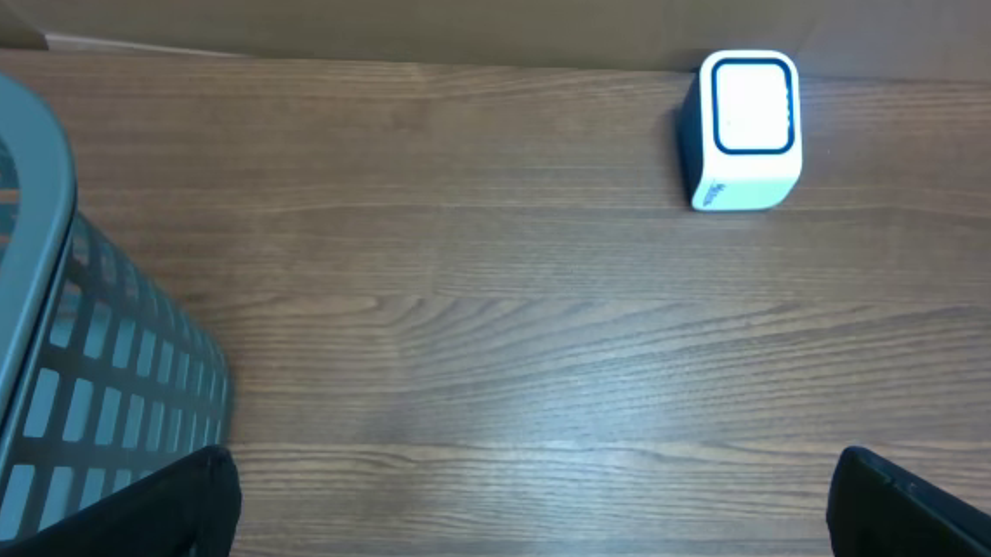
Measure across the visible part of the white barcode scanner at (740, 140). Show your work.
Actual size ≈ 13.8 cm
Edge pixels: (740, 51), (740, 209)
Size in the image = 209 - 51 = 158 px
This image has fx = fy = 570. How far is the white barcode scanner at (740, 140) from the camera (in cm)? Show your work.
Distance = focal length × actual size / size in the image = 570 × 13.8 / 158 = 49.8 cm
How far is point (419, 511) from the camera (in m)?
0.43
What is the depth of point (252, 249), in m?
0.49
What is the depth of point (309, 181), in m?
0.52
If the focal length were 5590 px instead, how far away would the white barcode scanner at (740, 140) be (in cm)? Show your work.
Distance = focal length × actual size / size in the image = 5590 × 13.8 / 158 = 488.2 cm
